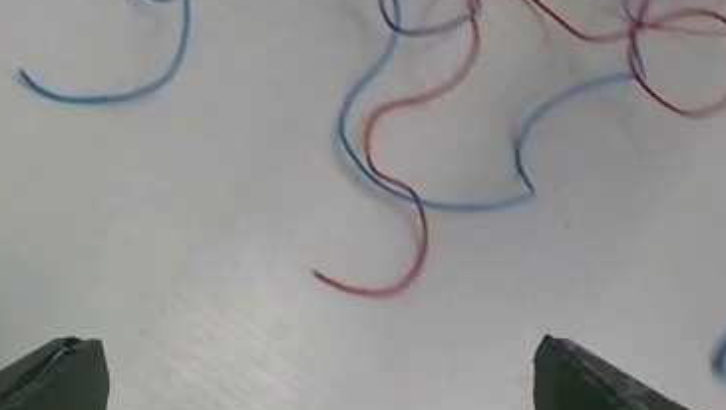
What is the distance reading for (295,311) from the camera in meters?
0.332

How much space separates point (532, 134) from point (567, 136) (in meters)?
0.018

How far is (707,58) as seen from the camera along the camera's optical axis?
0.432m

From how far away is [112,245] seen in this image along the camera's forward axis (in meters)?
0.316

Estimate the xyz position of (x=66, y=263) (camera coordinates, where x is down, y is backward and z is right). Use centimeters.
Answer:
(2.2, -30.9, -10.9)

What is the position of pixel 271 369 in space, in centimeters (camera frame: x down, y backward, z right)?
(6.3, -32.3, -3.5)

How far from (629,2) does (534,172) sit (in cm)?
10.7

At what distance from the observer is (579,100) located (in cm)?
40.1

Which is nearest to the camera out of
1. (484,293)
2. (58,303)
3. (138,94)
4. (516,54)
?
(58,303)

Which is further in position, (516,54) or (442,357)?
(516,54)

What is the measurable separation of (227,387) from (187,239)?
0.058m

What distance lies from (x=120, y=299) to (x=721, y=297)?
268 mm

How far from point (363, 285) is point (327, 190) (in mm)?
41

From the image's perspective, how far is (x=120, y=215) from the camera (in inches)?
12.59

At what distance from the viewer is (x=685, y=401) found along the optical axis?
0.379 metres

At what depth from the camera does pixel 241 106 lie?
1.138ft

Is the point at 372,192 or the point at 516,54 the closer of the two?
the point at 372,192

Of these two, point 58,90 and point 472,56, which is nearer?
point 58,90

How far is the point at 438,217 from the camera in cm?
36.3

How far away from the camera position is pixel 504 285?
364mm

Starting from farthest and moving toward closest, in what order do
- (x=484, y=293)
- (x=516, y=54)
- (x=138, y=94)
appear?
(x=516, y=54) → (x=484, y=293) → (x=138, y=94)

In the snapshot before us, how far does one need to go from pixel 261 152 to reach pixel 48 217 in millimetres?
86

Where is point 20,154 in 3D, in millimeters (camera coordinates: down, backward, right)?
(-18, -314, -127)
